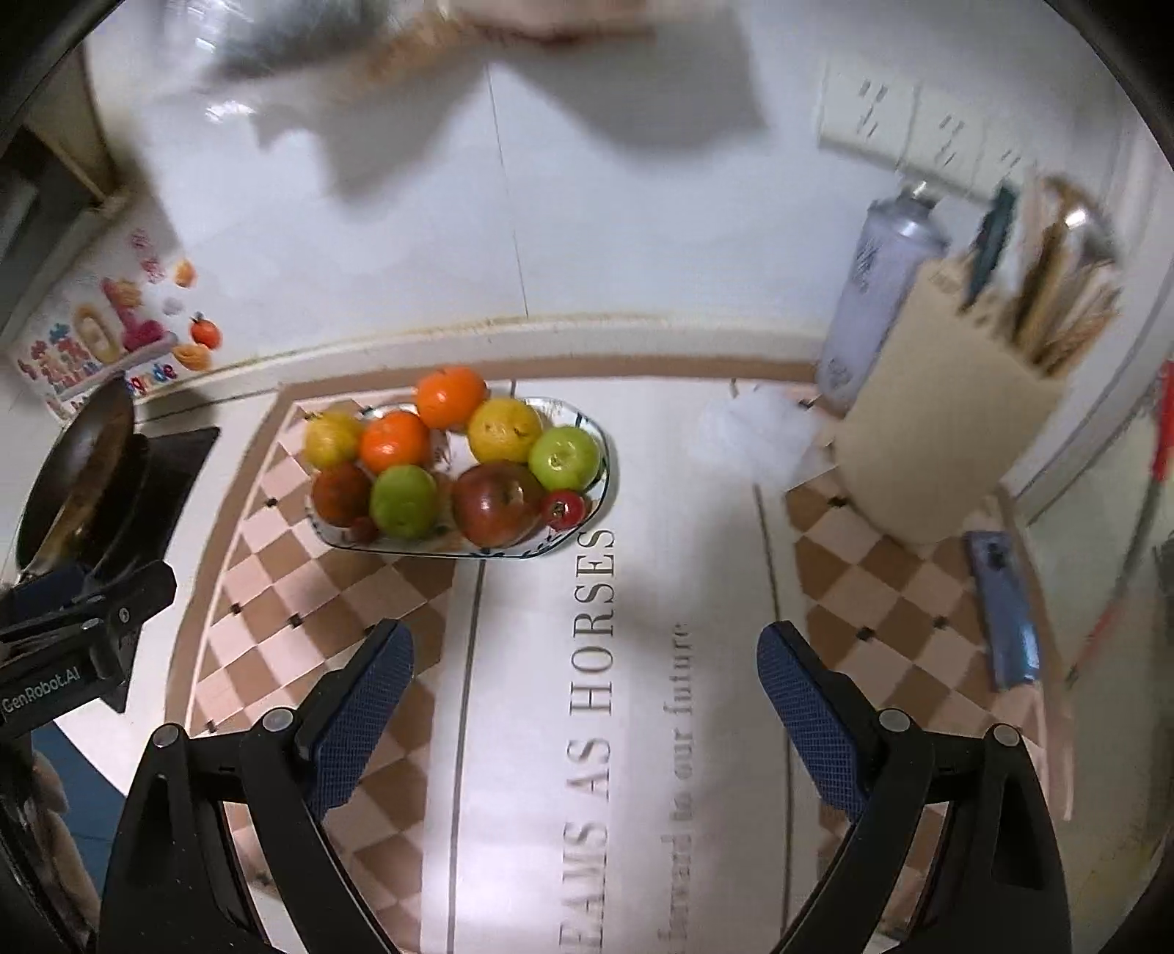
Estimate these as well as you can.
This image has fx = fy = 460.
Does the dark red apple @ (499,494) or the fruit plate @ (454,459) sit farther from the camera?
the fruit plate
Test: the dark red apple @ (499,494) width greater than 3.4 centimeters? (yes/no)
Yes
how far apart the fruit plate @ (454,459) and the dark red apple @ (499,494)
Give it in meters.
I get 0.119 meters.
